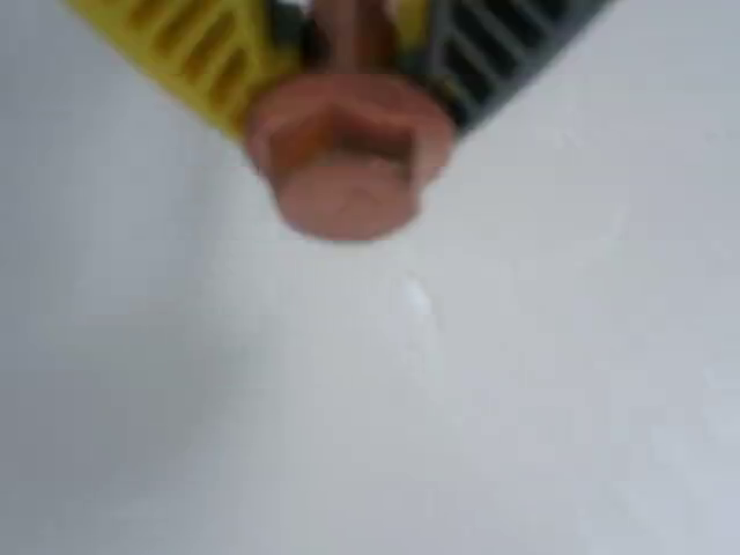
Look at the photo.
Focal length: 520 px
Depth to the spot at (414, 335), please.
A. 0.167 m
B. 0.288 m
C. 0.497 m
A.
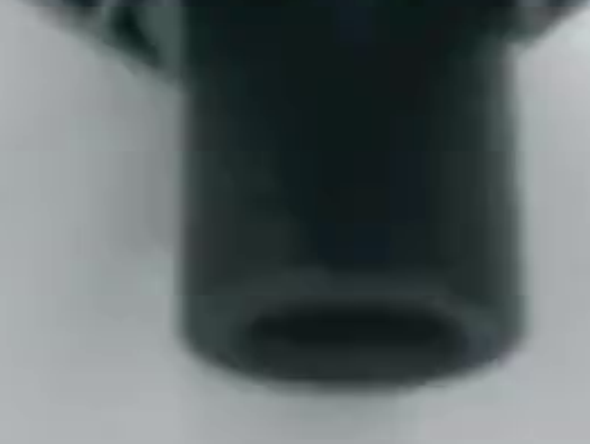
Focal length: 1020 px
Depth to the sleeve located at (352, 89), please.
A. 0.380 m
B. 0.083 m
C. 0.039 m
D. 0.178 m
B.
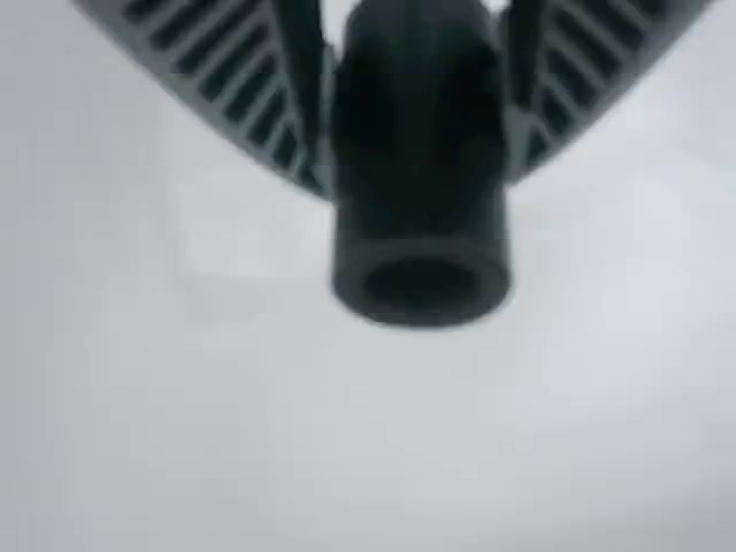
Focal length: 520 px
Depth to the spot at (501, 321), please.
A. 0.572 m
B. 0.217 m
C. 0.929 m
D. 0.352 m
B.
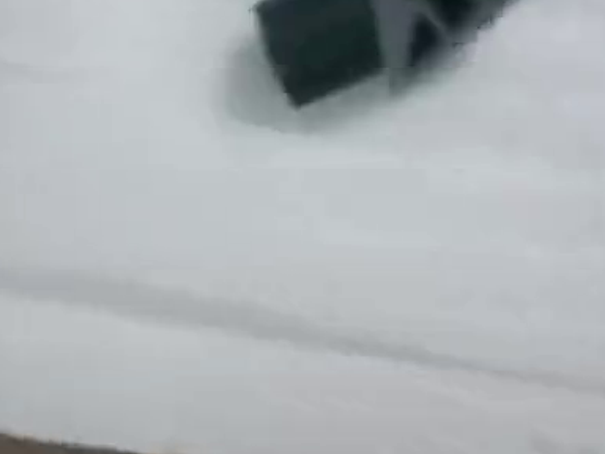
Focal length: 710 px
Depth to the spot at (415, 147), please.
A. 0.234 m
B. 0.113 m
A.
